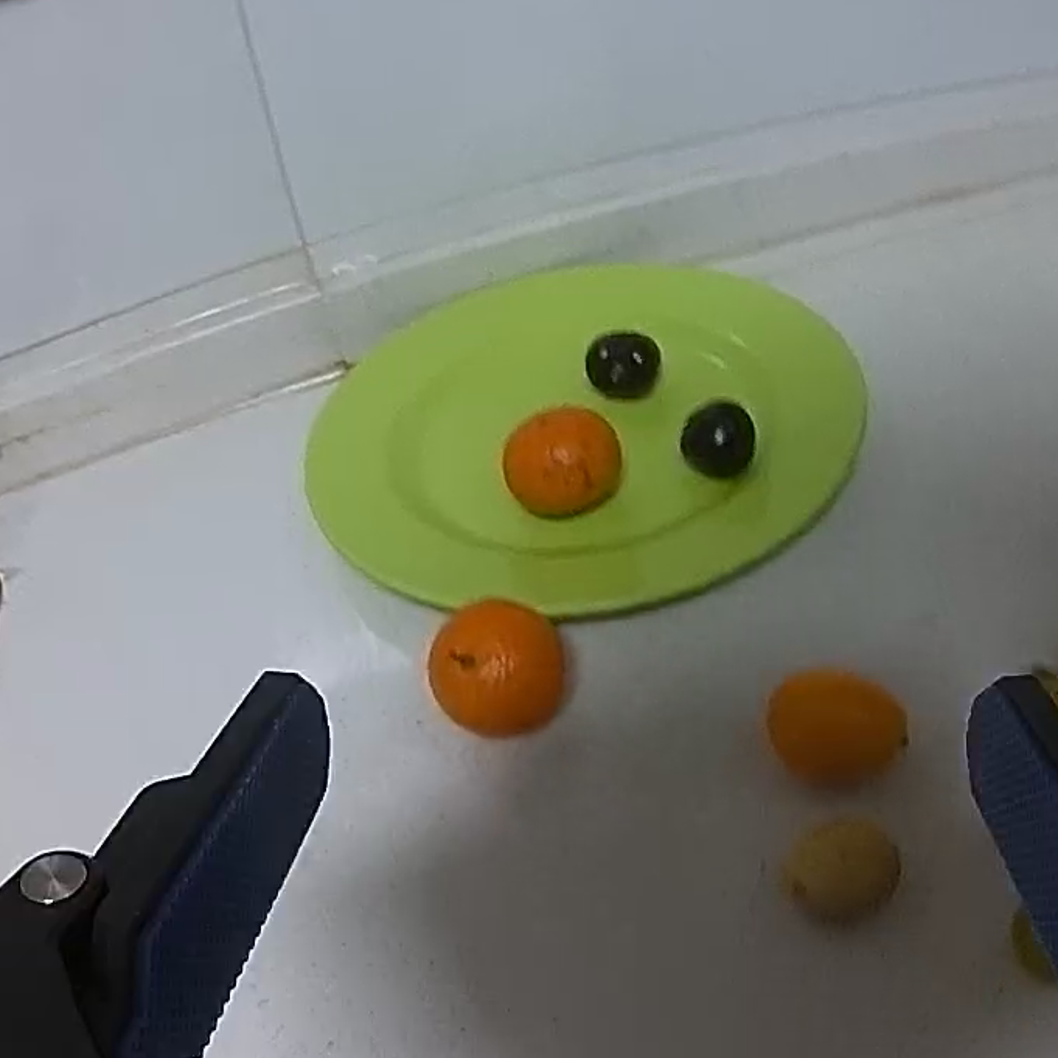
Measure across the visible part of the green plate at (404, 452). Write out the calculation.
Physical size ≈ 21.4 cm
Edges: (309, 441), (861, 441)
Apparent size = 861 − 309 = 552 px
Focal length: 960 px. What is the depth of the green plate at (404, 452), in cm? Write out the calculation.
Distance = focal length × physical size ÷ apparent size = 960 × 21.4 ÷ 552 = 37.2 cm
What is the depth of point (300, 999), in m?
0.20
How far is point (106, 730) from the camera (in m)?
0.28
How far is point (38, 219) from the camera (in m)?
0.36
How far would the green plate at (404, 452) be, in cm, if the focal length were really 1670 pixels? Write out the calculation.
Distance = focal length × physical size ÷ apparent size = 1670 × 21.4 ÷ 552 = 64.7 cm
